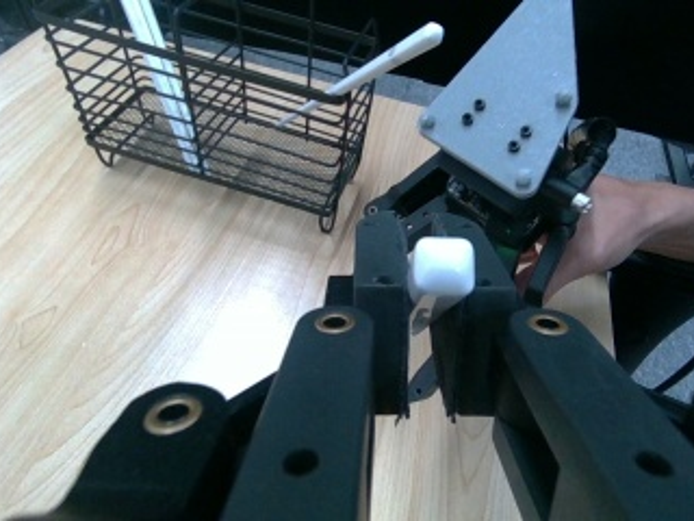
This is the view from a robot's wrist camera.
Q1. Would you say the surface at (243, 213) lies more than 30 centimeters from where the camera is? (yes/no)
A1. yes

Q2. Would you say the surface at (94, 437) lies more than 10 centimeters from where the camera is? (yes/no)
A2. yes

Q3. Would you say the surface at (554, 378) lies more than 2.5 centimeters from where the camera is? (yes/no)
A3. yes

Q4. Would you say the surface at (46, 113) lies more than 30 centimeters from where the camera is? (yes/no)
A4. yes

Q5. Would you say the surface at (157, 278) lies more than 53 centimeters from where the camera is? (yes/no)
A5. no

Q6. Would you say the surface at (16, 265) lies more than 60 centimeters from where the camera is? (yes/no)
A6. no

